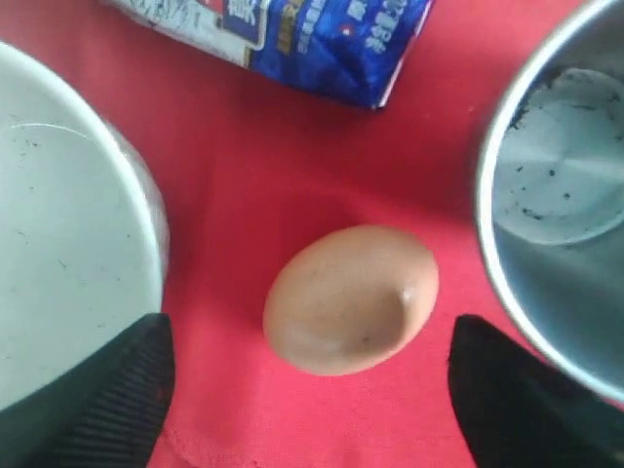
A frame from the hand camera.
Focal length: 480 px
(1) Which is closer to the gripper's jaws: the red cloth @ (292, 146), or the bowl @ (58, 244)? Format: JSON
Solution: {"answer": "red cloth"}
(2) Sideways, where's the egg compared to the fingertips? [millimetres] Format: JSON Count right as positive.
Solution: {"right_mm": 11}
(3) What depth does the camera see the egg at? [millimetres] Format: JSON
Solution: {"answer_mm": 138}
